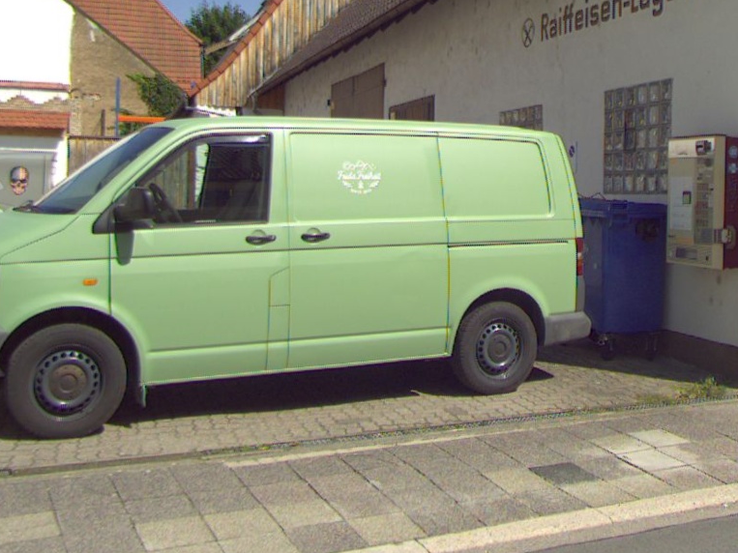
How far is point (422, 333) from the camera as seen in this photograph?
6.78 meters

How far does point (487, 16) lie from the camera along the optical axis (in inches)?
474

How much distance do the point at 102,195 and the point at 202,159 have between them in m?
1.85

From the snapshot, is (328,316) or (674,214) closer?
(328,316)

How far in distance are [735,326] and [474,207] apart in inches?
95.9

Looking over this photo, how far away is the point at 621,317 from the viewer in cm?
830

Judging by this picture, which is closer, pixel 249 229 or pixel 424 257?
pixel 249 229

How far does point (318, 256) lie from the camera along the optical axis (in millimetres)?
6361

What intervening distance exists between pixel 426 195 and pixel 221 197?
189cm

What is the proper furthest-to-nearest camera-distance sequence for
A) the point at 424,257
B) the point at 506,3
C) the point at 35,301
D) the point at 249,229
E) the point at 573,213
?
the point at 506,3 → the point at 573,213 → the point at 424,257 → the point at 249,229 → the point at 35,301

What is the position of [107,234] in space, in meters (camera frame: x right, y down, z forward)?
(-1.55, -0.25, 5.85)

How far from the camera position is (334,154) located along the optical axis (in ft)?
21.3

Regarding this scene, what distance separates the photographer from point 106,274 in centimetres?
584

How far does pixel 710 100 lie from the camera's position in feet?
25.1

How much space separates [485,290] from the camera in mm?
7175

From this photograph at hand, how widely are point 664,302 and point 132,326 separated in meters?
4.78

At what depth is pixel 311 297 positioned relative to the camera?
6.38 m

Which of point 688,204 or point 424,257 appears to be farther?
point 688,204

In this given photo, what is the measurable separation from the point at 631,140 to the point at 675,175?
4.14 ft

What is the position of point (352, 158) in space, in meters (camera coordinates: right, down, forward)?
(-0.11, -0.78, 6.51)

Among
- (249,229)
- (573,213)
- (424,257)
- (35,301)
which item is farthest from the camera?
(573,213)

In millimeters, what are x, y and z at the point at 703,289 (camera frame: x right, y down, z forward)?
(2808, 110, 7827)

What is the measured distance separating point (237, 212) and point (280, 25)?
19246 mm
